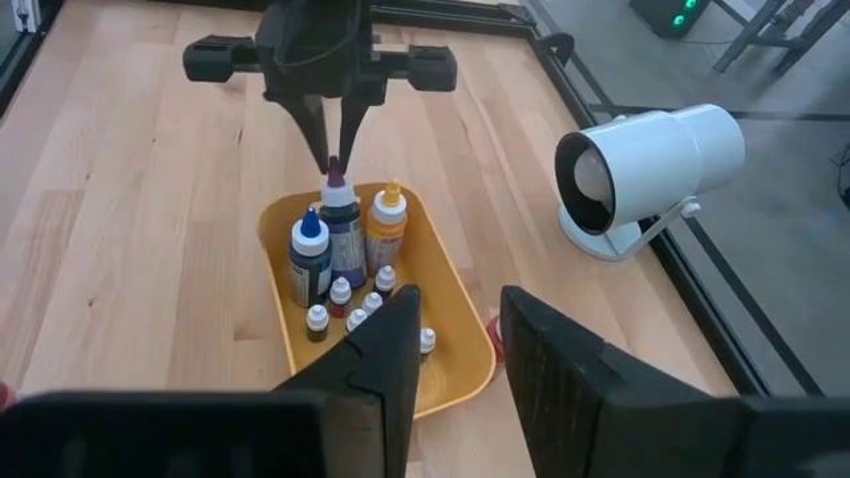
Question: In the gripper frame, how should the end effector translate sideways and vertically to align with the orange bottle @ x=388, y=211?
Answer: 1.6 inches left and 2.0 inches down

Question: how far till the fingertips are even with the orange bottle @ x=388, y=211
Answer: 9.9 inches

